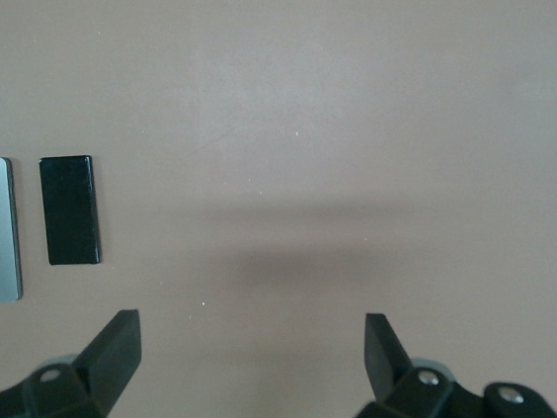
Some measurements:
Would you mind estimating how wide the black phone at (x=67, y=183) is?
It measures about 0.075 m.
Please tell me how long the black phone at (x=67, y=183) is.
I make the black phone at (x=67, y=183) about 0.154 m.
